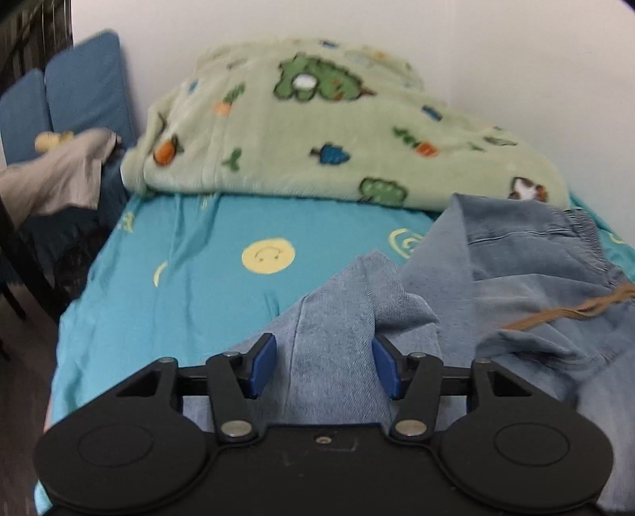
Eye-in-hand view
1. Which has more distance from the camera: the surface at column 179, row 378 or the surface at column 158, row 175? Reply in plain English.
The surface at column 158, row 175 is the more distant one.
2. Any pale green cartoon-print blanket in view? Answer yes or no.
Yes
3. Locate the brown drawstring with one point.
column 571, row 312
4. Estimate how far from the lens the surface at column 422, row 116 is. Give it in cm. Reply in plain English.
Estimated at 48.9 cm.
